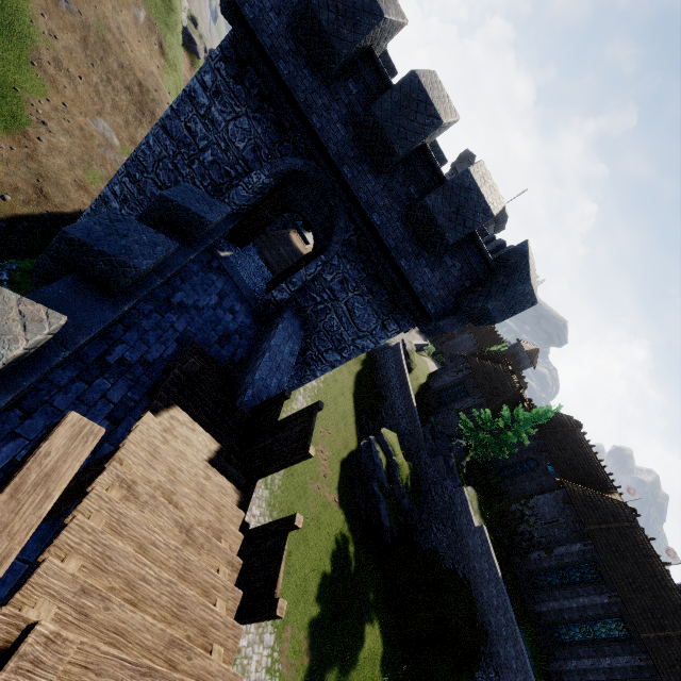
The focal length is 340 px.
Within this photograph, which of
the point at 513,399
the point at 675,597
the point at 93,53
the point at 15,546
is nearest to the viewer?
the point at 15,546

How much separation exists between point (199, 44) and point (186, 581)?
6586 centimetres

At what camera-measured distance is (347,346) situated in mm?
11734

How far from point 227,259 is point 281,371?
4783 millimetres

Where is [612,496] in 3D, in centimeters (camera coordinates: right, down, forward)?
(2247, 1288, 2814)

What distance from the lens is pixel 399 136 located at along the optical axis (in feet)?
27.1

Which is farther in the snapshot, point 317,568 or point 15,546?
point 317,568

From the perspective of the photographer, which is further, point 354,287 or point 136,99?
point 136,99

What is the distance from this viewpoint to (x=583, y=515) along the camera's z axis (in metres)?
25.4

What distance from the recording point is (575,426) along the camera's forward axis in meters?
33.0

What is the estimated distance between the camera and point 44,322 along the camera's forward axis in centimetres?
422

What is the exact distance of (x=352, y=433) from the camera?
32000 millimetres

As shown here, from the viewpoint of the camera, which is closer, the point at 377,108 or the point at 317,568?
the point at 377,108

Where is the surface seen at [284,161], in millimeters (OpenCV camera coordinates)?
(-1641, -5266, 10000)

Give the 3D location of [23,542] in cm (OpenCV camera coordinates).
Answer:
(-187, 119, 202)

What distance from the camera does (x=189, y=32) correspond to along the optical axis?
46469mm

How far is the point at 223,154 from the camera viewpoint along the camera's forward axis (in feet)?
34.3

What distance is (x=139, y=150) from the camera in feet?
36.5

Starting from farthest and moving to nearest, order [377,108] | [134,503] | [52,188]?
[52,188] > [377,108] > [134,503]

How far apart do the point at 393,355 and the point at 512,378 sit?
42.4 feet

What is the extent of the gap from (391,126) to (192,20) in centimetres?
5951

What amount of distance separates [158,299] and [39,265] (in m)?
2.60

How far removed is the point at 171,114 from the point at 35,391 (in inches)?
360
